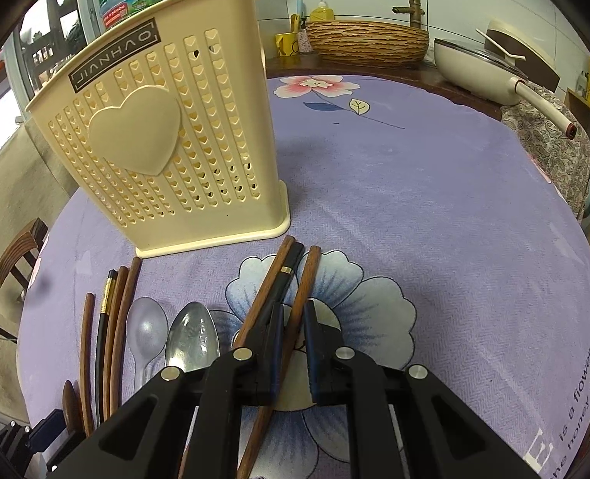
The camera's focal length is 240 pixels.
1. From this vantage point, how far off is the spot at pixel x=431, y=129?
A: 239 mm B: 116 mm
A: 239 mm
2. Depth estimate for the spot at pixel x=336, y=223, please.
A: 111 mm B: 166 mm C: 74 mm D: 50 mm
B: 166 mm
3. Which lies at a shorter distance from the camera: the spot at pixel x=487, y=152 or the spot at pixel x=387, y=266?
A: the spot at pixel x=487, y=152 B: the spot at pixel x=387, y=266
B: the spot at pixel x=387, y=266
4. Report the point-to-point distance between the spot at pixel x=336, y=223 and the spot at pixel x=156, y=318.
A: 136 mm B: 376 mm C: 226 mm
A: 136 mm
